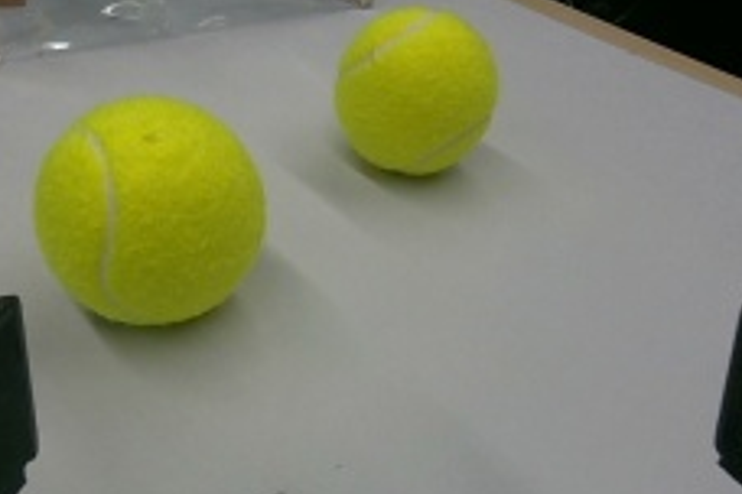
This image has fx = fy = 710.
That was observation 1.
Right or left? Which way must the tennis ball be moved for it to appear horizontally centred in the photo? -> right
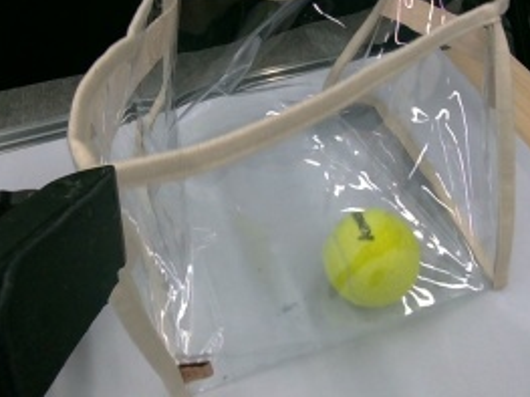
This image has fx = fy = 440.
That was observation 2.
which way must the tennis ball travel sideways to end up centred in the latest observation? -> left
